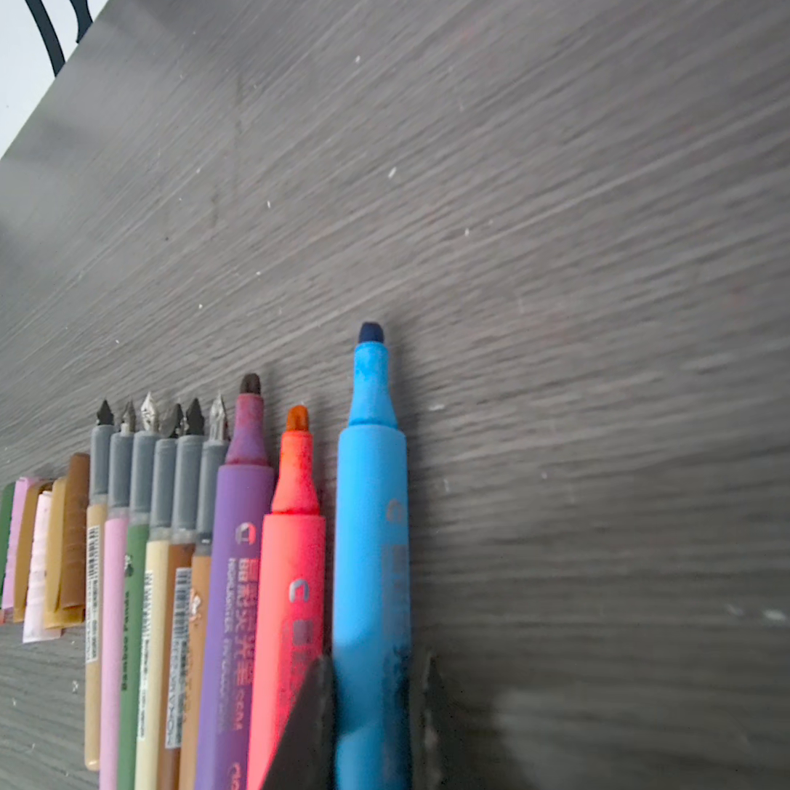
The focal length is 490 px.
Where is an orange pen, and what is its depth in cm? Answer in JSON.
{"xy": [292, 530], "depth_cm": 11.5}
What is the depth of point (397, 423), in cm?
10.6
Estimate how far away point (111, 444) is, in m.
0.18
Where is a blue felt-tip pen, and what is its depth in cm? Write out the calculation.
Pixel: (369, 536)
Edge pixels: (333, 578), (408, 578)
Size in the image = 408 - 333 = 75 px
Physical size ≈ 1.4 cm
Distance from the camera = focal length * physical size / size in the image = 490 * 1.4 / 75 = 9.1 cm
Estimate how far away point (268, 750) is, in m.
0.10
